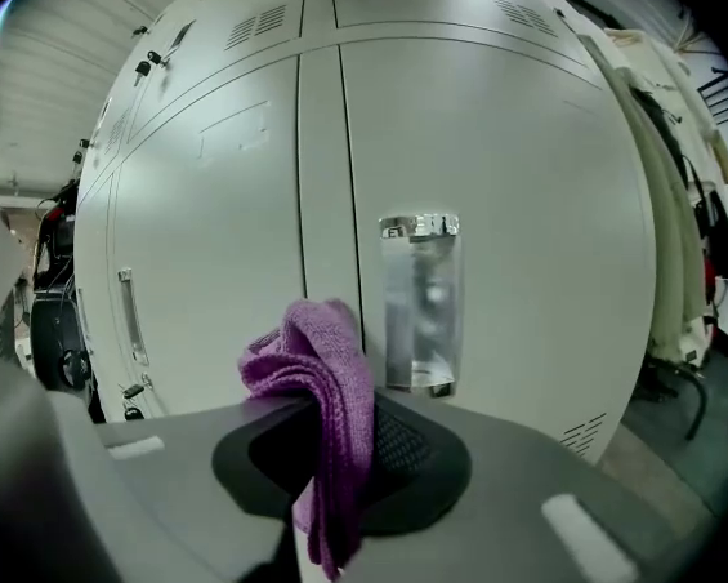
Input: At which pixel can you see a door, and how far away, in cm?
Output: <522, 199>, 9.0 cm
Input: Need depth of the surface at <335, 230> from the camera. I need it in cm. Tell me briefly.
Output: Maybe 10.2 cm.
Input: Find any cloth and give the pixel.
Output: <324, 385>
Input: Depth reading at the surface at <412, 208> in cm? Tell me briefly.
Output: It's roughly 9.7 cm from the lens.
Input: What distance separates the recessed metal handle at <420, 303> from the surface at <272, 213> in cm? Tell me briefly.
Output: My estimate is 9.9 cm.
